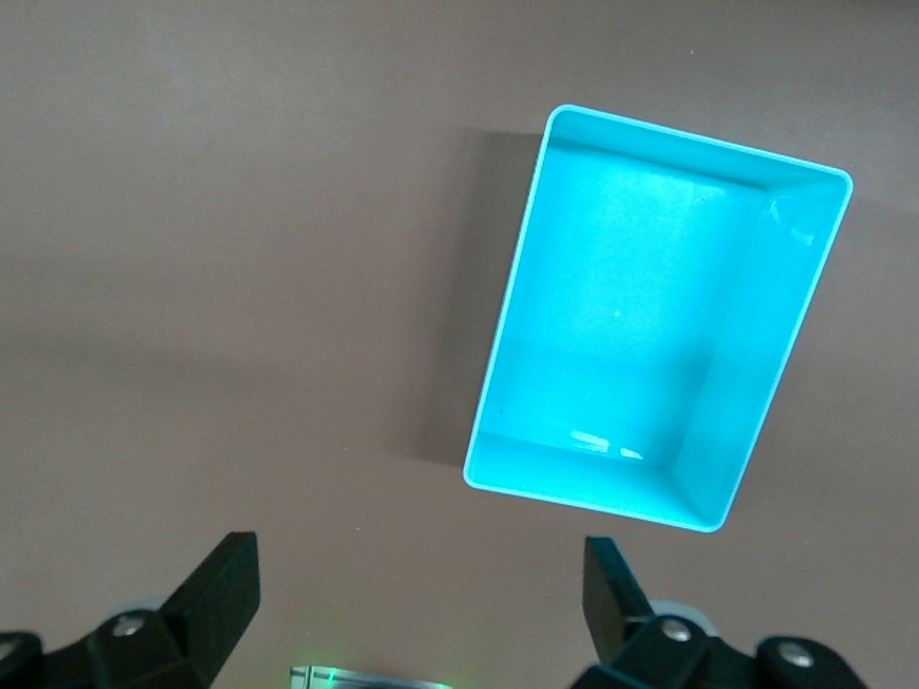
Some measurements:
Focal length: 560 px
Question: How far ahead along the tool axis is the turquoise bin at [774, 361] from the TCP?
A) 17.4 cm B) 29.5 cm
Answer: B

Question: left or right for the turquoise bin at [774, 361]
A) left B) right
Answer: B

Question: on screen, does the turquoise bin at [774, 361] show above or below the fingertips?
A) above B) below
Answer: A

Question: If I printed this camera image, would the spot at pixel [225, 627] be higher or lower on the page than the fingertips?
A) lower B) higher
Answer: A

